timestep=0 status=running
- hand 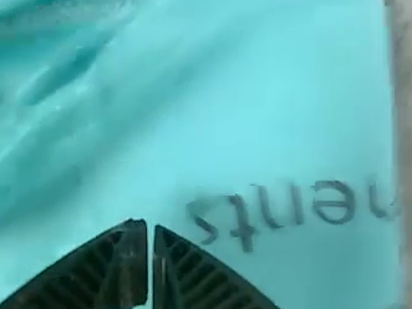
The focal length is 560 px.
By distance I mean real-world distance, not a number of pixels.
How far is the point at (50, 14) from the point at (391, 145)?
about 0.099 meters
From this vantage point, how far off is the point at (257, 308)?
about 0.103 meters
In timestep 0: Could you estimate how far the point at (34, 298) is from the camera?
about 0.101 meters
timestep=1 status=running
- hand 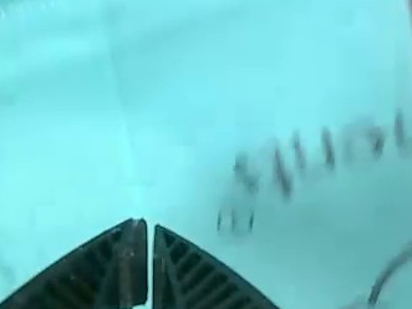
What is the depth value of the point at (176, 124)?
about 0.167 meters
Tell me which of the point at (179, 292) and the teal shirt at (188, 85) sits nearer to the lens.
the point at (179, 292)
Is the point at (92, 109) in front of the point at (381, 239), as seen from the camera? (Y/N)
Y
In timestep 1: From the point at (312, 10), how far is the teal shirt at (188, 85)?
about 0.043 meters
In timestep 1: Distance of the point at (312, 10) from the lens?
about 0.168 meters
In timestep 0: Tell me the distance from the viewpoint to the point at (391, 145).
about 0.160 meters
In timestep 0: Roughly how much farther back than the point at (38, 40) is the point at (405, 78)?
about 0.025 meters
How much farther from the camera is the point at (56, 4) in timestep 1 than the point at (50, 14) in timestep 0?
0.022 meters
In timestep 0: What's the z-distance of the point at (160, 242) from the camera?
about 0.126 meters
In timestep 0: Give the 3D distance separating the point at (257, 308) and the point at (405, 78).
about 0.092 meters
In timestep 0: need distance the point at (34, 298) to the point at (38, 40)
about 0.068 meters
